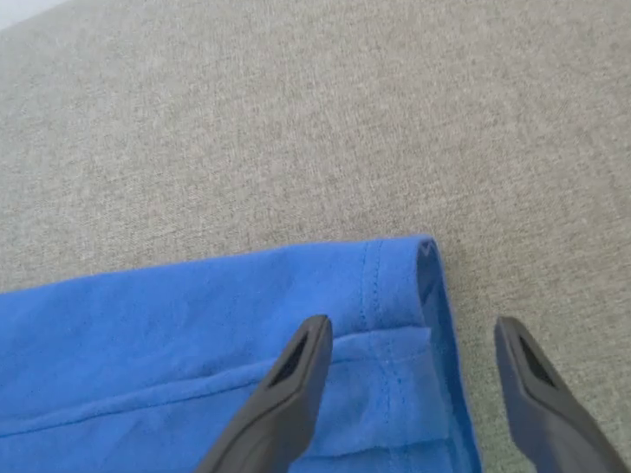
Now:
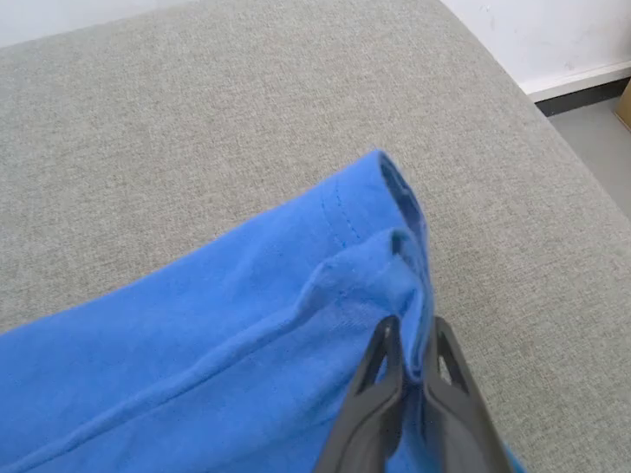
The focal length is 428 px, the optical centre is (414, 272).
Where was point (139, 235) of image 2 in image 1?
[401, 98]
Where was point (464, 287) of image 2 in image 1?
out of view
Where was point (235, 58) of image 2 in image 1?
out of view
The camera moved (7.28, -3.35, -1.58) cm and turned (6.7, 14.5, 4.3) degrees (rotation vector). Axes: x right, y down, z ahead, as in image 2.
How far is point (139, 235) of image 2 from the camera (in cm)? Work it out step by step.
Same point in image 1: (401, 98)
Lens distortion: small
With the camera's turn undone = (401, 98) rotated by (-6.7, -14.5, -4.3) degrees = (281, 153)
Shift in x = 281 - 139 = 142 px
Pixels from centre = 281 - 414 = -133 px
Depth = (focal length * move right - pixels from centre * move ahead) / shift = (428 * 7.28 - (-133) * (-1.58)) / 142 = (3115.84 - 210.14) / 142 = 2905.7 / 142 = 20.5 cm
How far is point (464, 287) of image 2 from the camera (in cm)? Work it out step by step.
Same point in image 1: out of view, so can't triangulate
Estimated depth ~ 20.4 cm
